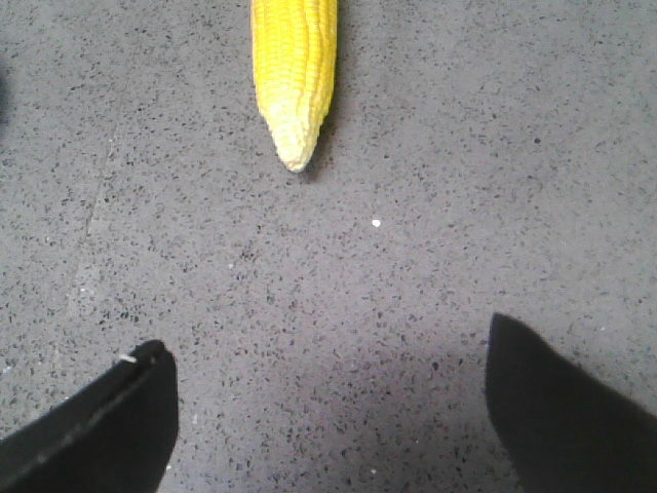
(1) Report fingertip-to-corn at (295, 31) range. Report lengths in inches. A rough figure will do. Reply in plain English.
Solution: Roughly 8 inches.
